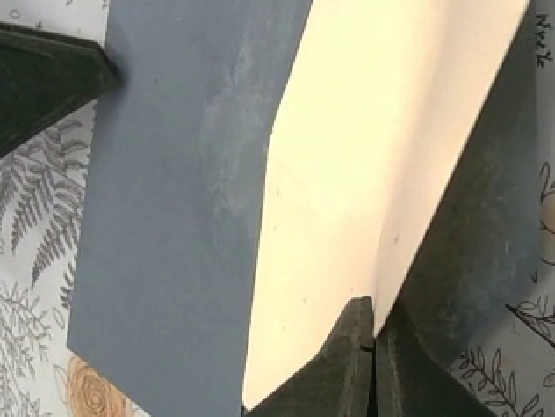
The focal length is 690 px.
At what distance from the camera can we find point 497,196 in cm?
14.9

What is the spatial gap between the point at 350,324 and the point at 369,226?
4.0 cm

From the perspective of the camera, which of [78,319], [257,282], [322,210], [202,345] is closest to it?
[322,210]

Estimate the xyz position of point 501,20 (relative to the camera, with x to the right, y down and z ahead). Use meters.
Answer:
(0.039, -0.033, 0.118)

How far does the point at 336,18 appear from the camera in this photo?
170 mm

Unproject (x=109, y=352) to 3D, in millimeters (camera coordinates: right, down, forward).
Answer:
(-59, 52, 259)

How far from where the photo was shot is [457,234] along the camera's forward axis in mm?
156

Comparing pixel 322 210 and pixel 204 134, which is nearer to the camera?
pixel 322 210

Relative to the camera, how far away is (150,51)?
0.227 m

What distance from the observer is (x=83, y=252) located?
0.865ft

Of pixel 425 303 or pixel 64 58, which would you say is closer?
pixel 425 303

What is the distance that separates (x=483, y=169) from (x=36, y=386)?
8.68 inches

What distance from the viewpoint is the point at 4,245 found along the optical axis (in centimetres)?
30.1

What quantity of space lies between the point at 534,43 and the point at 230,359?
127mm

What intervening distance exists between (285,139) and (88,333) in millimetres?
125

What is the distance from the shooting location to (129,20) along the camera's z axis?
232 millimetres

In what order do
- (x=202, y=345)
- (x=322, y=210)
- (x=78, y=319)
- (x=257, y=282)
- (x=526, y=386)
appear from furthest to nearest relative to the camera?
(x=78, y=319)
(x=202, y=345)
(x=257, y=282)
(x=322, y=210)
(x=526, y=386)

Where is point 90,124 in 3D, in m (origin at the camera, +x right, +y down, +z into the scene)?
(-0.064, -0.029, 0.252)

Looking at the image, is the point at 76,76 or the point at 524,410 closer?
the point at 524,410

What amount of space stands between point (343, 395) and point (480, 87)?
0.062 m

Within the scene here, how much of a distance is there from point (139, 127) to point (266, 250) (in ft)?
0.222

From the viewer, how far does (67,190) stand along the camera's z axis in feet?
0.875

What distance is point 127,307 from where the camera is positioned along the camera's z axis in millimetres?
248
